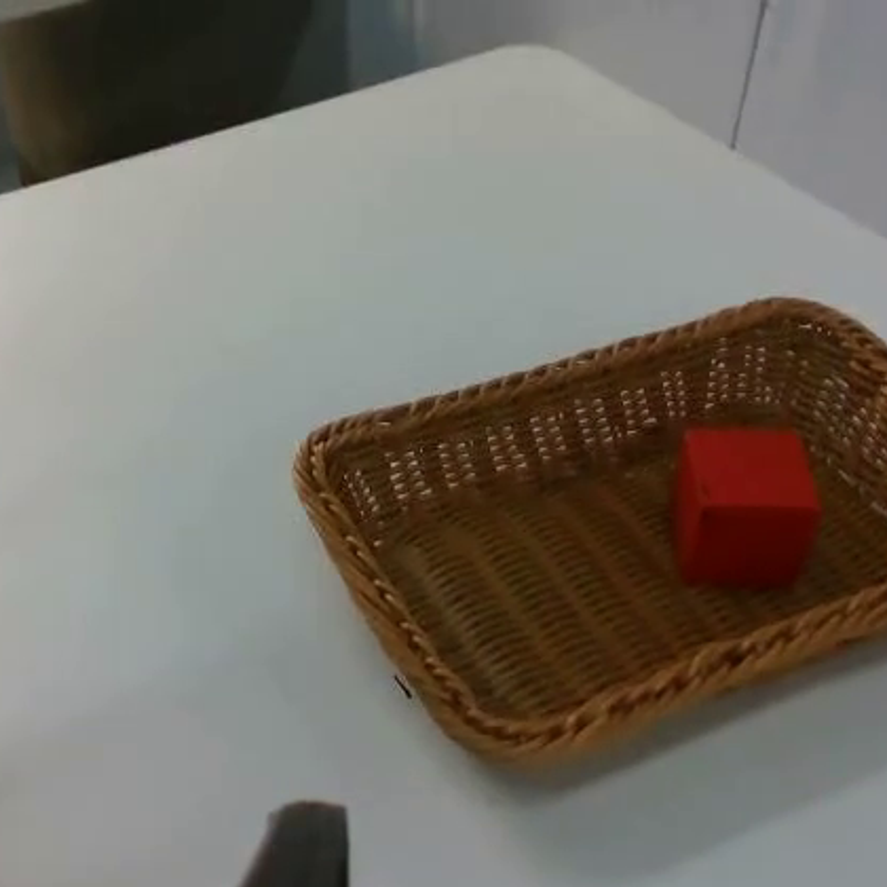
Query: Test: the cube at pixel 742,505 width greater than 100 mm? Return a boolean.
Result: false
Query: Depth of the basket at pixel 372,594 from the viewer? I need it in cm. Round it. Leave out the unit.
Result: 50
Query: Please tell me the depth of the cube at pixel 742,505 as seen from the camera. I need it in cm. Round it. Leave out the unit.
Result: 53
